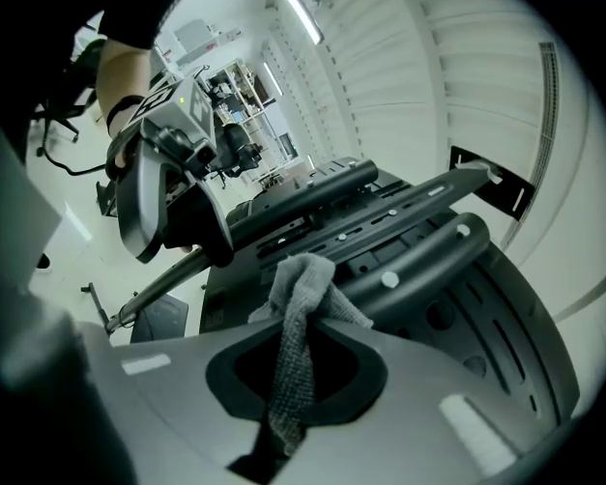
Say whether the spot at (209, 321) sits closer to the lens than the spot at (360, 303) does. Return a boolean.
false
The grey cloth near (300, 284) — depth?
4.0 in
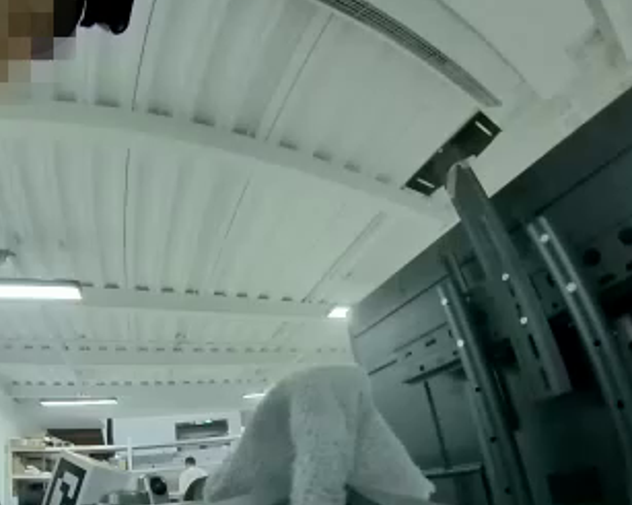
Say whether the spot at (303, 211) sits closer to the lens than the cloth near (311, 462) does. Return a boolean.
false
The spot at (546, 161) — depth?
24.1 in
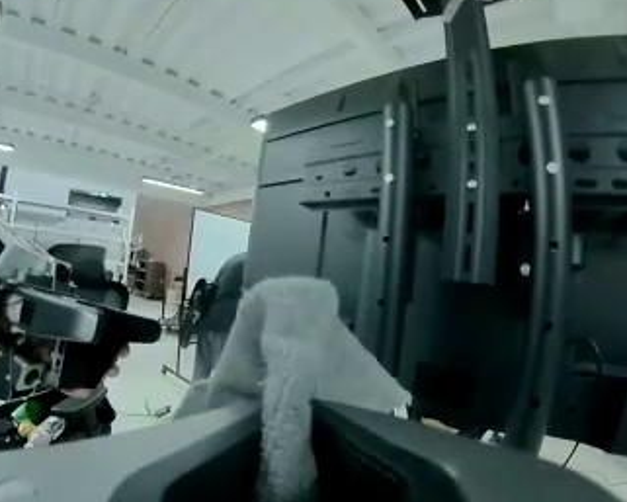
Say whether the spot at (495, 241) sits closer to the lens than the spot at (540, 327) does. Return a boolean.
false
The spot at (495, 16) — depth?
55.3 in
